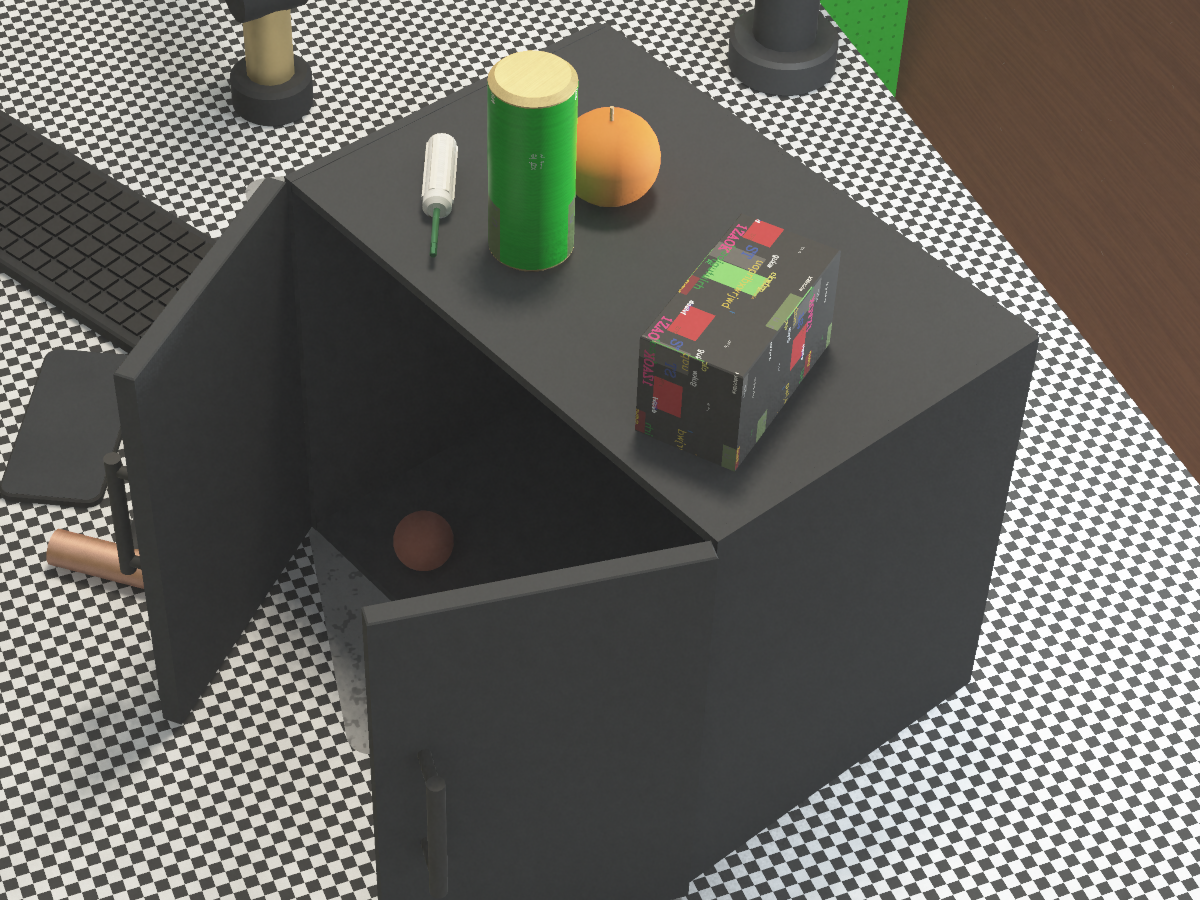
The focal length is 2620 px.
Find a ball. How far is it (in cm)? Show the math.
Pixel: (423, 540)
Edge pixels: (393, 541), (453, 541)
Apparent size = 453 − 393 = 60 px
True size ≈ 4.2 cm
Depth = focal length × true size / apparent size = 2620 × 4.2 / 60 = 183.4 cm
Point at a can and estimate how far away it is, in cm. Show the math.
Pixel: (532, 160)
Edge pixels: (532, 50), (532, 271)
Apparent size = 271 − 50 = 221 px
True size ≈ 13.9 cm
Depth = focal length × true size / apparent size = 2620 × 13.9 / 221 = 164.8 cm
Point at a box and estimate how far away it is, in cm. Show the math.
Pixel: (736, 341)
Edge pixels: (660, 440), (809, 239)
Apparent size = √((809 − 660)² + (440 − 239)²) = 250 px
True size ≈ 14.6 cm
Depth = focal length × true size / apparent size = 2620 × 14.6 / 250 = 153.0 cm
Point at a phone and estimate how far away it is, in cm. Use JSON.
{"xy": [66, 432], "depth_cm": 194.2}
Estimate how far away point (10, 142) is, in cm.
216.8
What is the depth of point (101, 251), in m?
2.07
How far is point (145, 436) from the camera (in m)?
1.57
